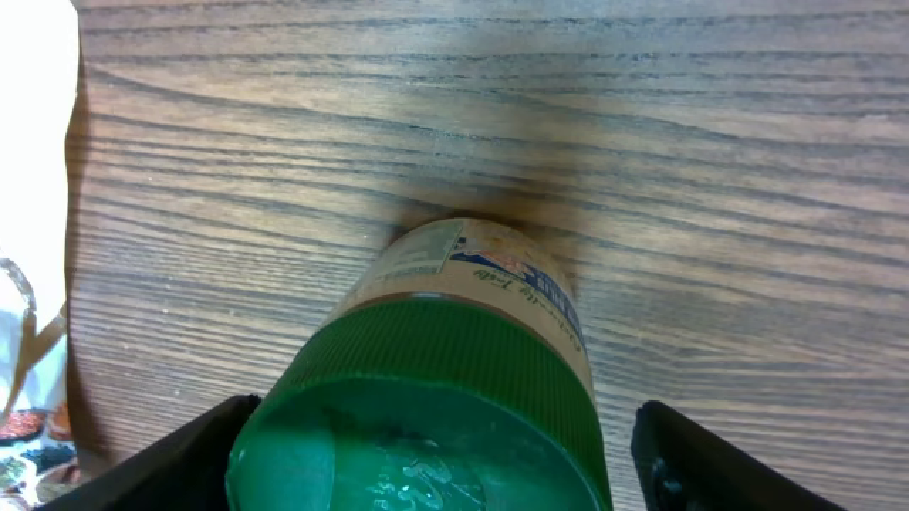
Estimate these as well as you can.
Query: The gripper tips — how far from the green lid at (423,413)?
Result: 30 mm
